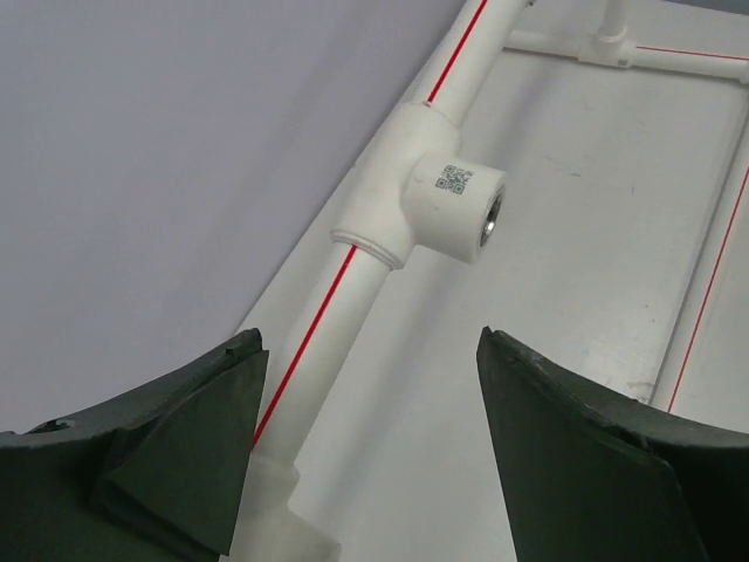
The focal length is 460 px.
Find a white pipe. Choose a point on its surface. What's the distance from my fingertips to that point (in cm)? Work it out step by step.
Where the fingertips would meet: pixel (371, 341), depth: about 14.9 cm
White pipe: pixel (459, 67), depth: about 18.8 cm
Forward = object depth - fingertip depth = 18.8 - 14.9 = 3.9 cm
Right of the fingertips: about 3.6 cm
Down from the fingertips: about -10.8 cm
Total distance = sqrt(forward^2 + right^2 + down^2) = sqrt(3.9^2 + 3.6^2 + (-10.8)^2) = 12.0 cm
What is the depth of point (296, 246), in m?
0.660
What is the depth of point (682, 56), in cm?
56.4
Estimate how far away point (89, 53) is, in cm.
35.2
